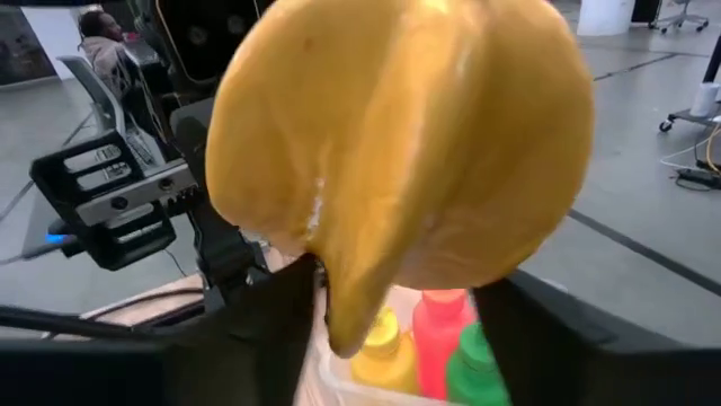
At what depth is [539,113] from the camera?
68mm

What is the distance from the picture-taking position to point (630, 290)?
1.589 m

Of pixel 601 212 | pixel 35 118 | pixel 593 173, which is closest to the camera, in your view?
pixel 601 212

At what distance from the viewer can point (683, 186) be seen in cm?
213.1

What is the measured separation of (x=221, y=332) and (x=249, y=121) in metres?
0.045

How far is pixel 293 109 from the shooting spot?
0.261ft

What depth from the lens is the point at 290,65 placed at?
74mm

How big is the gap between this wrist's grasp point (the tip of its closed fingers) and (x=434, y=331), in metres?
0.324

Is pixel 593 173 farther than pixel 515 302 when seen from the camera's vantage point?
Yes

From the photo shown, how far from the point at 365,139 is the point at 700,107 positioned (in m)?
3.455

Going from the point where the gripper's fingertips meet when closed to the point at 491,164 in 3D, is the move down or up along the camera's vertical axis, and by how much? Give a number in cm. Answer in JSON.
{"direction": "up", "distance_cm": 2.6}

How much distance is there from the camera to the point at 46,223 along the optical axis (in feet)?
2.926

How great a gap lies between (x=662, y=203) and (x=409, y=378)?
2.339 m

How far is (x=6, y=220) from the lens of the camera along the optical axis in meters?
2.715

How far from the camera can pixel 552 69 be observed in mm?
65

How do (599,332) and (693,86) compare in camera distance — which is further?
(693,86)

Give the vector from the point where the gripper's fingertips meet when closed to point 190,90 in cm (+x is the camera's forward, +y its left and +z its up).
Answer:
(7.7, 9.8, 7.7)

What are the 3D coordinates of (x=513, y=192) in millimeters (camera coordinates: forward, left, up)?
(76, -32, 3)

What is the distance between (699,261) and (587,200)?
60.7 cm

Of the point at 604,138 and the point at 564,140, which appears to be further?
the point at 604,138

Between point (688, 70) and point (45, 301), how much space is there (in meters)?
5.601

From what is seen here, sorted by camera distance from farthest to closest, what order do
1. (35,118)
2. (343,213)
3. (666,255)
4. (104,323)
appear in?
(35,118), (666,255), (104,323), (343,213)

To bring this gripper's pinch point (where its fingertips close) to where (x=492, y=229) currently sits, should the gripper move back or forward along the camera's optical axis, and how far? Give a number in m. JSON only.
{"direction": "back", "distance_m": 0.030}

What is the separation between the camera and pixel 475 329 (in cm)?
34.3

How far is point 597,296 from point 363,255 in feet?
6.143

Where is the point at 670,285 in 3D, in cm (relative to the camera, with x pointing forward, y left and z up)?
(157.4, -135.1, -35.5)

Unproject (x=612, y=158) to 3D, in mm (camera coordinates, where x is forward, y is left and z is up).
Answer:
(2494, -1733, 316)
